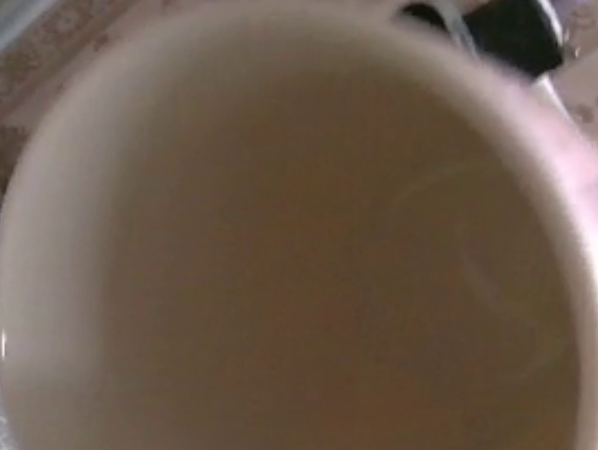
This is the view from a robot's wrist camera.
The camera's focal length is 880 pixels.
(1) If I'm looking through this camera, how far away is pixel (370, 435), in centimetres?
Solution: 14.1 centimetres
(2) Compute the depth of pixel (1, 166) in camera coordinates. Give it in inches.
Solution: 33.6 inches
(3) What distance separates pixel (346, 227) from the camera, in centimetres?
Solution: 14.3 centimetres
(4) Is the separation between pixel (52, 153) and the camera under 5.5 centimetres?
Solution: nope
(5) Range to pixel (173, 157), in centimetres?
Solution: 12.0 centimetres
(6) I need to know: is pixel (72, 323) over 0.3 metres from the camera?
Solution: nope
